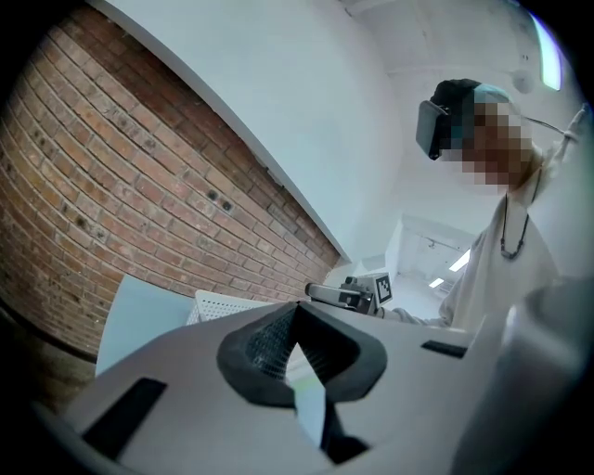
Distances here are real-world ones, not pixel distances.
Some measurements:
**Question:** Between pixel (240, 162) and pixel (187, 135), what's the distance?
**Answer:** About 224 mm.

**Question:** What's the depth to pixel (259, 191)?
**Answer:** About 606 mm.

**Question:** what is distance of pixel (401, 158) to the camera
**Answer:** About 1460 mm.

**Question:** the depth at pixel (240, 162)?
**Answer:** About 509 mm.

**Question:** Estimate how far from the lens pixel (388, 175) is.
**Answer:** About 1238 mm.

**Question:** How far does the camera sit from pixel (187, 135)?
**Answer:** About 348 mm.

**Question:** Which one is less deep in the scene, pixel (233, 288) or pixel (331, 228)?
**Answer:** Pixel (233, 288).

